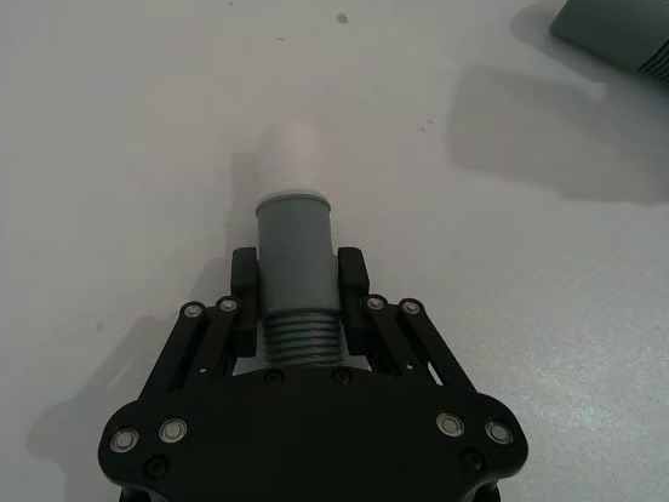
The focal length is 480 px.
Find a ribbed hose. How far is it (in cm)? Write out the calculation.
Position in the image: (298, 337)
Edge pixels: (266, 340), (341, 338)
Size in pixels = sqrt((341 - 266)^2 + (340 - 338)^2) = 75 px
Physical size ≈ 2.3 cm
Depth = focal length * physical size / size in pixels = 480 * 2.3 / 75 = 14.7 cm
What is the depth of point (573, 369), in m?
0.147
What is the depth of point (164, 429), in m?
0.092
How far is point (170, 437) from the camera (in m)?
0.091
